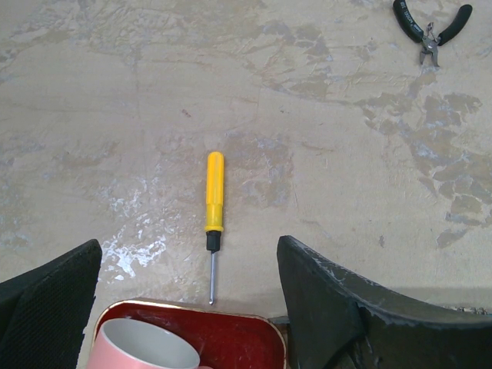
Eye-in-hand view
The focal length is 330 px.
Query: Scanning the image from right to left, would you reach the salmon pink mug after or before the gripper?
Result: After
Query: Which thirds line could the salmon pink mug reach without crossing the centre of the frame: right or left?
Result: Left
